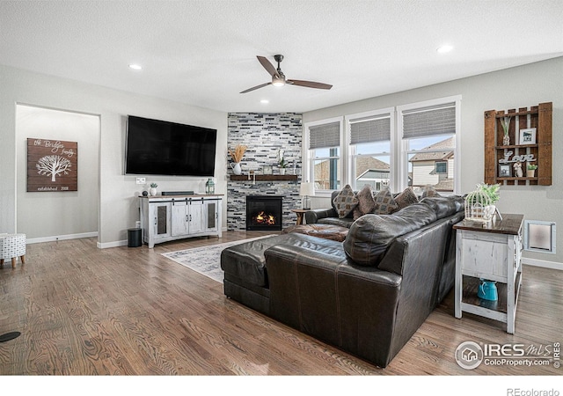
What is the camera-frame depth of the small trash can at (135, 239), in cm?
493.4
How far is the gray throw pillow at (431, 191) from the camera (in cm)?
433.6
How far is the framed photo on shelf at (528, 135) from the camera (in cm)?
385.4
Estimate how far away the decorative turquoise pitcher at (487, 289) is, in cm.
244.1
